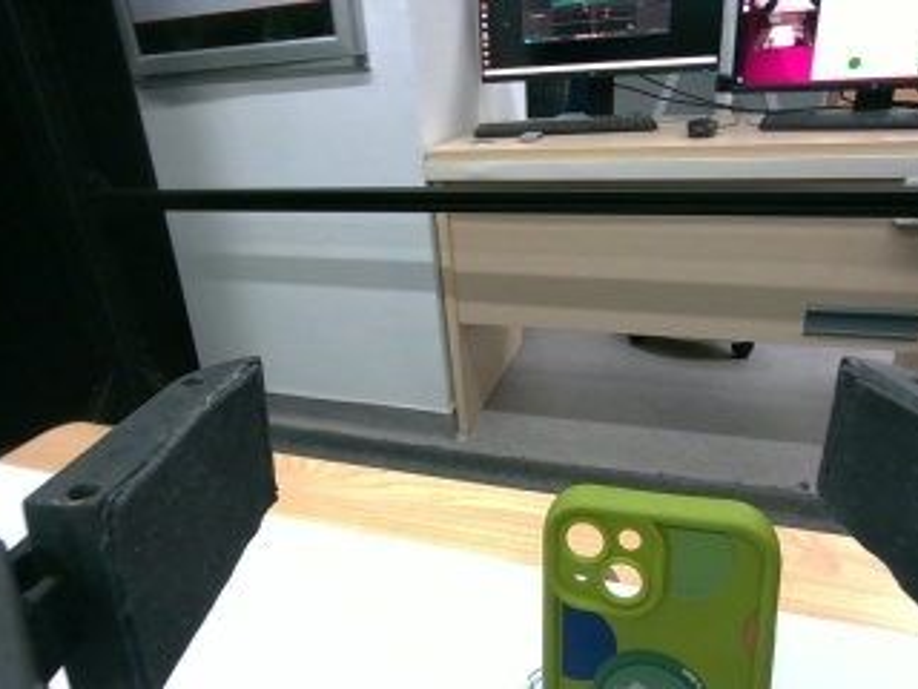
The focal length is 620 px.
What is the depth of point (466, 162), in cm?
133.7
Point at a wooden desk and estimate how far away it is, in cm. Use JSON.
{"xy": [744, 245], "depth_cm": 126.4}
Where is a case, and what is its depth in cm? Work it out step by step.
Location: (658, 592)
Edges: (543, 587), (778, 587)
Size in the image = 778 - 543 = 235 px
Real size: about 7.5 cm
Depth = focal length * real size / size in the image = 620 * 7.5 / 235 = 19.8 cm
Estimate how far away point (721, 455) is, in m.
1.529
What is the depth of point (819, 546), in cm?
40.6
